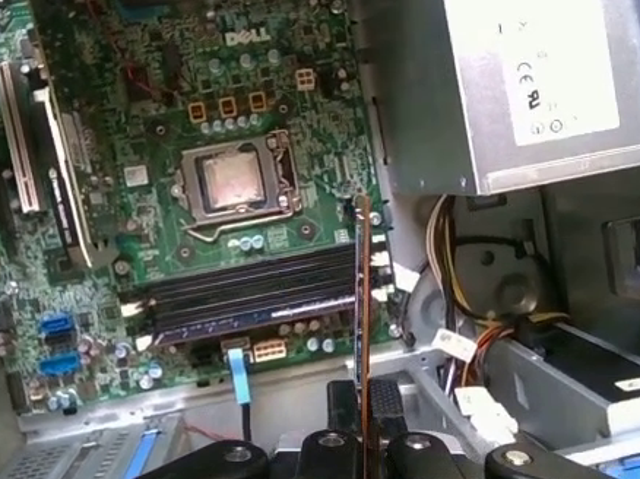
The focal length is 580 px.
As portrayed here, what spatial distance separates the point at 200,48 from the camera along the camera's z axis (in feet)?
1.13

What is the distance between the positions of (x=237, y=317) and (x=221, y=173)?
0.09 meters

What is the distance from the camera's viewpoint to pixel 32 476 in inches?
12.22

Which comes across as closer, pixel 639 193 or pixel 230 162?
pixel 639 193

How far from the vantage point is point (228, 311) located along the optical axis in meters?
0.35

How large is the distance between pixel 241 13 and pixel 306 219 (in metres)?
0.13

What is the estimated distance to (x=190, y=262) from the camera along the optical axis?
0.35 m

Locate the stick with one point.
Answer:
(361,292)

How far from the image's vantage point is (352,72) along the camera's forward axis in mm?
352

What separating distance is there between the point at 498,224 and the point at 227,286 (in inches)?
7.11

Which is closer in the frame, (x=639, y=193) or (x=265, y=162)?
(x=639, y=193)

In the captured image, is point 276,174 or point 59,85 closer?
point 59,85

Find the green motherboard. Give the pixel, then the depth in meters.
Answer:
(184, 88), 0.343 meters

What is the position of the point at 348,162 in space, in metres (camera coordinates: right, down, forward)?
(0.017, -0.048, 0.357)

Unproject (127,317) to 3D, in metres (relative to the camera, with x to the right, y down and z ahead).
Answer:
(-0.113, 0.046, 0.338)

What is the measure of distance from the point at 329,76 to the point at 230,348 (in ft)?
0.58

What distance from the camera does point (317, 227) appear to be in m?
0.36

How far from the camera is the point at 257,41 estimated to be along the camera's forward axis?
0.35m

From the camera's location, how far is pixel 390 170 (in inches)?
14.23
